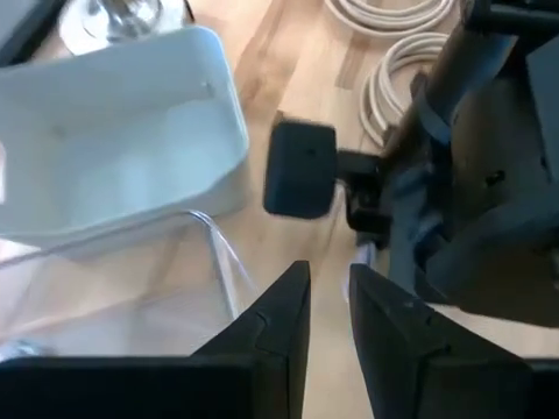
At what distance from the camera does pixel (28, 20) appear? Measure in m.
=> It's roughly 0.429 m from the lens.
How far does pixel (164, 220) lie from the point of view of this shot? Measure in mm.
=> Looks like 326 mm.
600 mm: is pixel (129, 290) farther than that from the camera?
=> No.
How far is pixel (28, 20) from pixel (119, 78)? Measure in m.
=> Looks like 0.191 m.
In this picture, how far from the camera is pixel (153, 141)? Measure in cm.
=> It's 37.5 cm away.
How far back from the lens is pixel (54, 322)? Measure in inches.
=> It's 13.0 in away.
